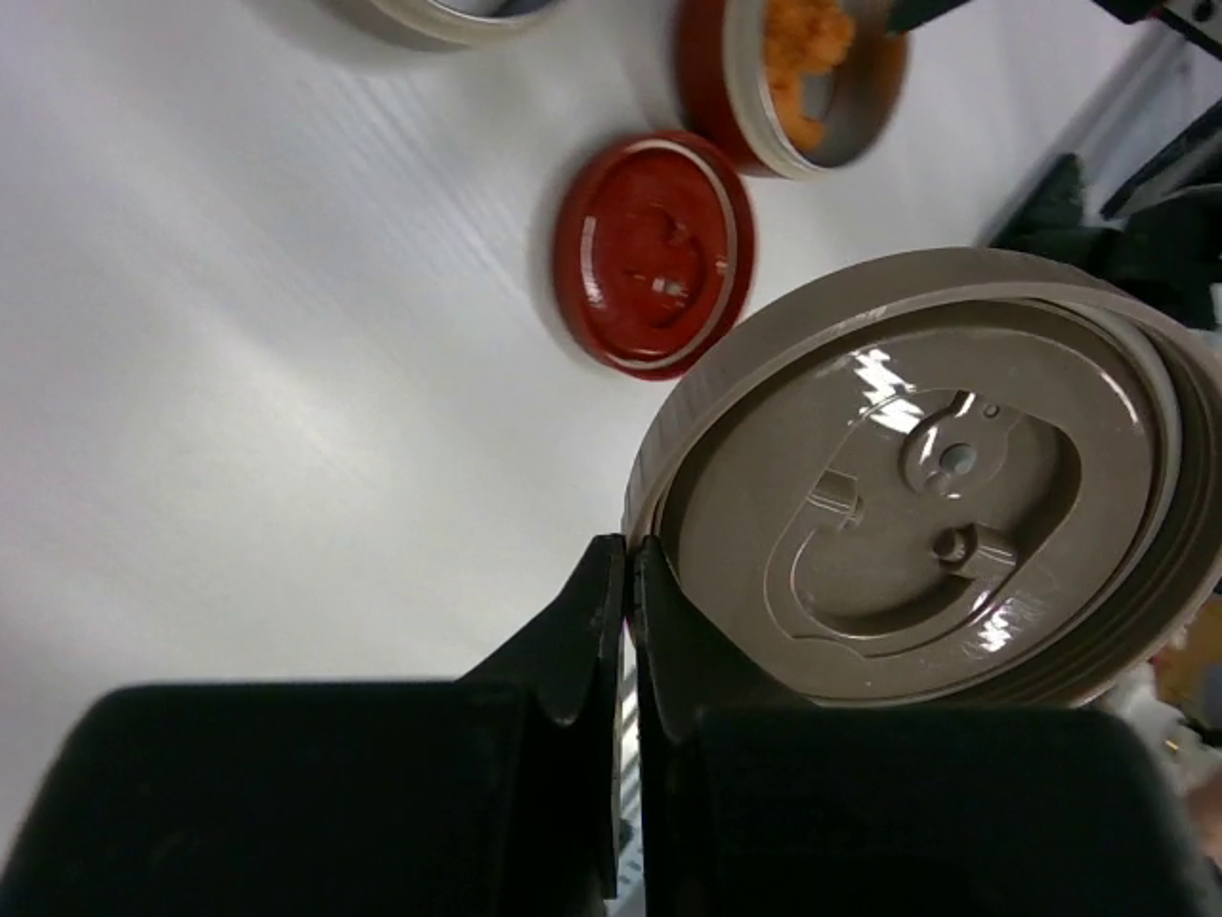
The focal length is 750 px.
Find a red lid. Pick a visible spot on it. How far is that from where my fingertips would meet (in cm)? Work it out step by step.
Where the fingertips would meet: pixel (625, 556), depth ~ 14.9 cm
Red lid: pixel (655, 228), depth ~ 36.3 cm
Forward = object depth - fingertip depth = 36.3 - 14.9 = 21.4 cm
Right of the fingertips ~ 1.6 cm
Down from the fingertips ~ -13.2 cm
Total distance = sqrt(forward**2 + right**2 + down**2) = sqrt(21.4**2 + 1.6**2 + (-13.2)**2) = 25.2 cm
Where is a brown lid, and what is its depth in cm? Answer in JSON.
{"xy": [927, 486], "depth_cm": 14.7}
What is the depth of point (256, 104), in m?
0.254
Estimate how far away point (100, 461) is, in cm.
25.5
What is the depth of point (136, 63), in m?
0.232
